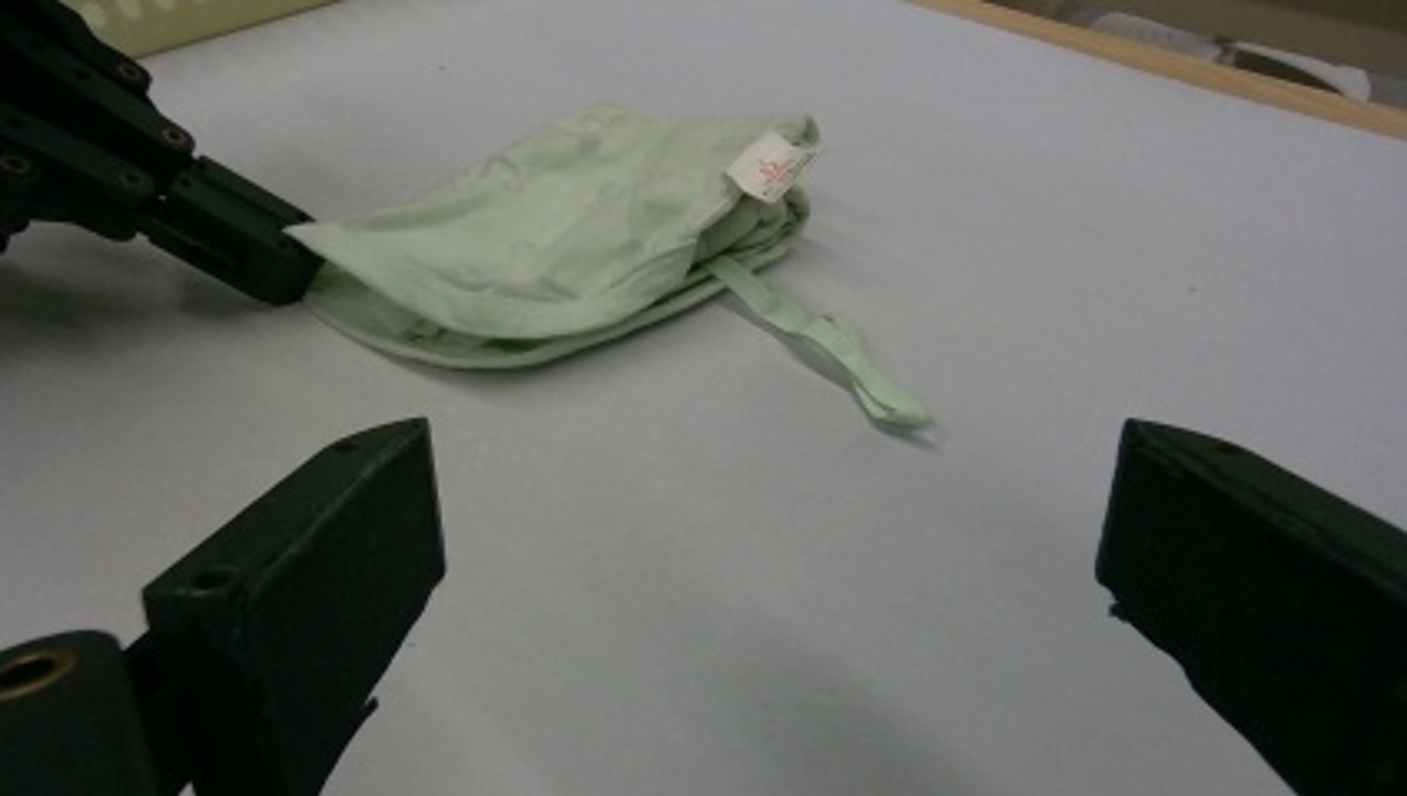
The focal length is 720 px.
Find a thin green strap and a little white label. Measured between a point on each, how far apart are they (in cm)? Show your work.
Thin green strap: pixel (821, 343), depth ≈ 20.9 cm
Little white label: pixel (771, 170), depth ≈ 22.3 cm
Difference in the image plane ≈ 5.6 cm
Depth difference = 22.3 − 20.9 = 1.4 cm
Straight-line distance = √(difference in the image plane² + depth difference²) = √(5.6² + 1.4²) = 5.8 cm
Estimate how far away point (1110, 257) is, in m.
0.238
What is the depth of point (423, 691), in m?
0.140
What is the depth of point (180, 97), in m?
0.314
